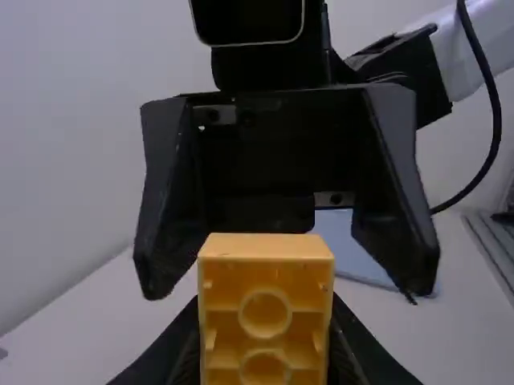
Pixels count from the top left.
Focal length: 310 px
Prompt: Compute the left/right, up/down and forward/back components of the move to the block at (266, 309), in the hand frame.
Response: 0 mm right, 15 mm up and 14 mm back in the gripper frame.

